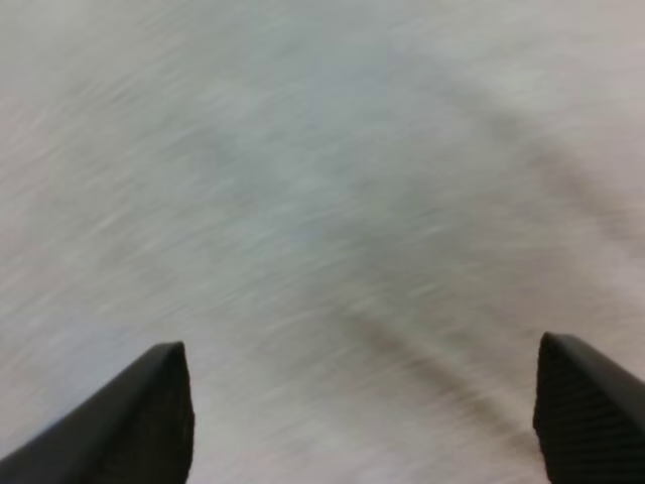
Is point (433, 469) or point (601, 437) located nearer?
point (601, 437)

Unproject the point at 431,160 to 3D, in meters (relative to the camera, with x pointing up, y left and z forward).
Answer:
(0.049, -0.055, 0.329)

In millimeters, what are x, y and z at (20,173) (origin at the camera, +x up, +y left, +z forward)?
(42, 168, 337)

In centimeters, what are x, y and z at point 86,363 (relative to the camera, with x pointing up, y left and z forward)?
(-5.9, 12.9, 32.7)

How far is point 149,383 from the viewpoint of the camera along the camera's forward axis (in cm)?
9.4

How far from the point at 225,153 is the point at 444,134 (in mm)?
119

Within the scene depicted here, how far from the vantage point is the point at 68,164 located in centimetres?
33.7

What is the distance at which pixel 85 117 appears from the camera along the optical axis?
339 mm

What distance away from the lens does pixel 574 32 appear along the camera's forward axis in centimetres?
33.5

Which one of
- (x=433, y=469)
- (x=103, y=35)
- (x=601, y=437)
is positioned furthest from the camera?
(x=103, y=35)

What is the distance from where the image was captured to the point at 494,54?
13.20 inches

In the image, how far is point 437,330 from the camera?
319 millimetres

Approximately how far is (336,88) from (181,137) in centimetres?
8.8

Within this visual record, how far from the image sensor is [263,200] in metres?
0.329

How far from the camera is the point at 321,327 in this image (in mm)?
320

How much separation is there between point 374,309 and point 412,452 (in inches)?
2.91

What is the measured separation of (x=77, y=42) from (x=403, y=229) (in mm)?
208

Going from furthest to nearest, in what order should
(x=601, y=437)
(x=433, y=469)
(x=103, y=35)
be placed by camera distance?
(x=103, y=35) → (x=433, y=469) → (x=601, y=437)

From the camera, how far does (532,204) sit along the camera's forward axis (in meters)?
0.326

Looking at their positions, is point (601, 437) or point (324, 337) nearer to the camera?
point (601, 437)

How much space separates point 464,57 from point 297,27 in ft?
0.303

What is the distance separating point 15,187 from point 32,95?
0.171ft
